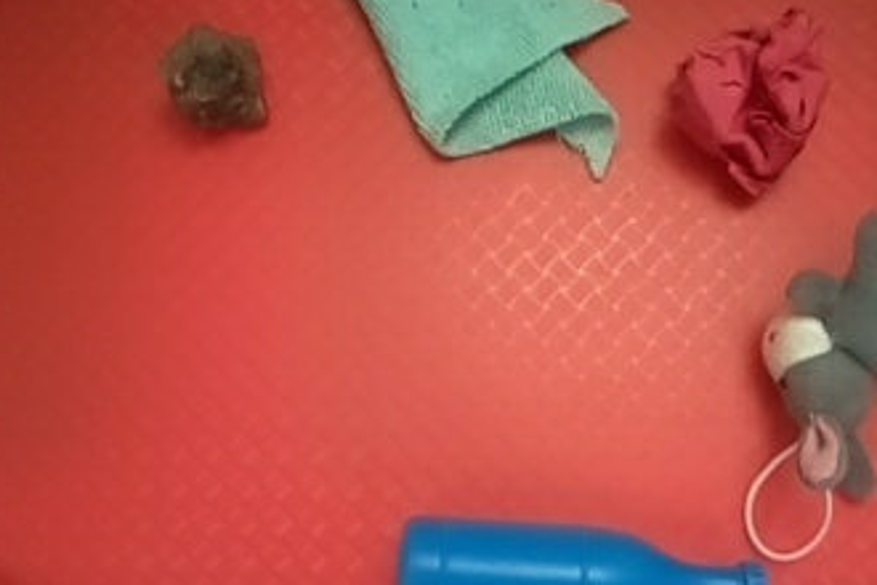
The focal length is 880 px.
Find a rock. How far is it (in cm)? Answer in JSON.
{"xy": [213, 75], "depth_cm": 26.2}
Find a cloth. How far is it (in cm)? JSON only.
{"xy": [471, 19], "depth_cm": 28.4}
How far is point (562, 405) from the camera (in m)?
0.282
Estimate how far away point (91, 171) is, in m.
0.285
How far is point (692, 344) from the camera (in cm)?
28.4
